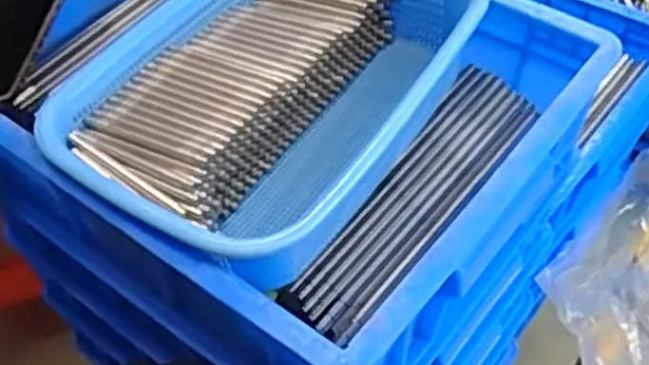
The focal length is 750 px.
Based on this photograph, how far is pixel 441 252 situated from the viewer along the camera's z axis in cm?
40.0

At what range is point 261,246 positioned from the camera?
1.261 feet

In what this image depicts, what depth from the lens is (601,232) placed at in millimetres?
891

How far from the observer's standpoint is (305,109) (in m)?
0.540

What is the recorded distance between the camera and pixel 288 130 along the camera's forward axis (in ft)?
1.740

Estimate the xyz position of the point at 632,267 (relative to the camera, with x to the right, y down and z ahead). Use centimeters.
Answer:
(37.1, 10.4, 91.0)

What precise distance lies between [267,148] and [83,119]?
12.2 centimetres

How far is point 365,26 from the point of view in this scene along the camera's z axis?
0.571 m

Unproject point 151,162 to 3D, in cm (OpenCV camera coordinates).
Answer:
(-10.7, -1.2, 46.1)

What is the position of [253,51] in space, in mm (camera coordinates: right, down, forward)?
(-52, -94, 548)

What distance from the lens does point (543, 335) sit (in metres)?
0.947

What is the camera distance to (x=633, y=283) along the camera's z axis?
904 millimetres

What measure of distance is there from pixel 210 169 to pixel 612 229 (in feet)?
2.007

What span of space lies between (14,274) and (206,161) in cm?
47.7

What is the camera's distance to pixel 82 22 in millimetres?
635

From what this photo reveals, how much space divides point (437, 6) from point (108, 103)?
24.6 centimetres
